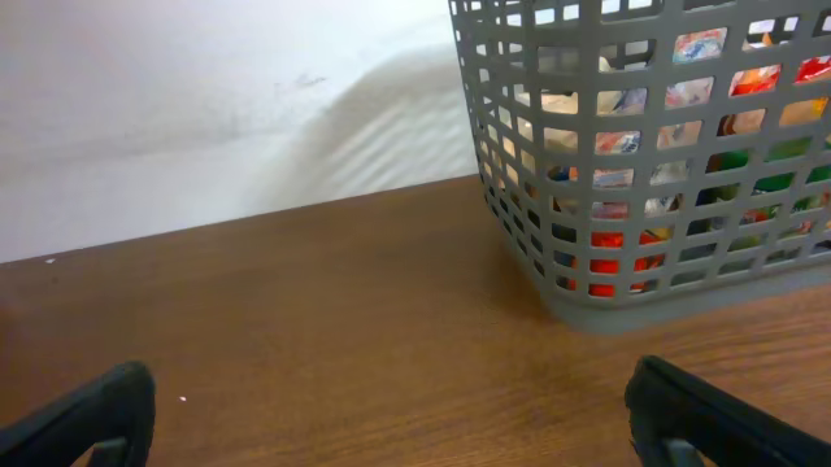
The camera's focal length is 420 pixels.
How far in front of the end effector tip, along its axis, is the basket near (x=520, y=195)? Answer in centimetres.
23.0 cm

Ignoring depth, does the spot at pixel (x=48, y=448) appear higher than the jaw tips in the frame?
no

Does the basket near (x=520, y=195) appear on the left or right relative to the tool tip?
right

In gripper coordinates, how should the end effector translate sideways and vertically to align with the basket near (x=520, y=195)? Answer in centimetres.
right: 7.9 cm; down: 4.2 cm

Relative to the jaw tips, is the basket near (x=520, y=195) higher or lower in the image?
higher

